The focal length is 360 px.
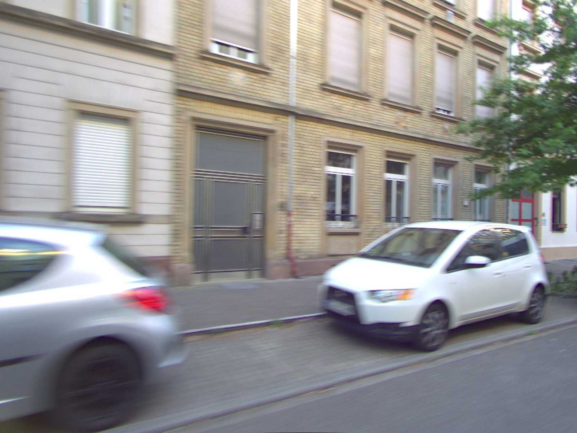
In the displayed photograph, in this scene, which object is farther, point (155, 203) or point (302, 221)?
point (302, 221)

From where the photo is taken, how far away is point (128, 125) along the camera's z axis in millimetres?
7155

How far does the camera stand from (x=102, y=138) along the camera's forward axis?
7.09 meters

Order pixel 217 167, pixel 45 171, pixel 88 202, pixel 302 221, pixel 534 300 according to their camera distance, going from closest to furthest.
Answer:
1. pixel 534 300
2. pixel 45 171
3. pixel 88 202
4. pixel 217 167
5. pixel 302 221

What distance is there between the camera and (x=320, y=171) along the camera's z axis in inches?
362

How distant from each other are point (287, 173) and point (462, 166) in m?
6.91

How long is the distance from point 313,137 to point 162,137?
3.68m

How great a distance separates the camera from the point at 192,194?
312 inches

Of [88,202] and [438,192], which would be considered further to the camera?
[438,192]

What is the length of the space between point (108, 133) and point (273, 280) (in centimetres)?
451

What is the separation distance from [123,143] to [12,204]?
6.83 feet

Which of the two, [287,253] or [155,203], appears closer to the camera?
[155,203]

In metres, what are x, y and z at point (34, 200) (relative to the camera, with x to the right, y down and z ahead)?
(-4.44, -0.27, 6.45)

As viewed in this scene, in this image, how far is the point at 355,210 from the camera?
32.5 feet

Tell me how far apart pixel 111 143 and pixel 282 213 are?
152 inches

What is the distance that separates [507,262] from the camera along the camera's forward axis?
5.09 m

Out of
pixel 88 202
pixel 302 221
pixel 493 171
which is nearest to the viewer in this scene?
pixel 88 202

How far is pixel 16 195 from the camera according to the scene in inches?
249

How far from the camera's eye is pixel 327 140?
933 centimetres

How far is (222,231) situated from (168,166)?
1.78 meters

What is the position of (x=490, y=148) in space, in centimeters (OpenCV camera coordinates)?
(610, -196, 1044)

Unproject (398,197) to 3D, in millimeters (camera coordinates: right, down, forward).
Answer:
(3743, -618, 11887)

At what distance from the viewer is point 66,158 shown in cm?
665
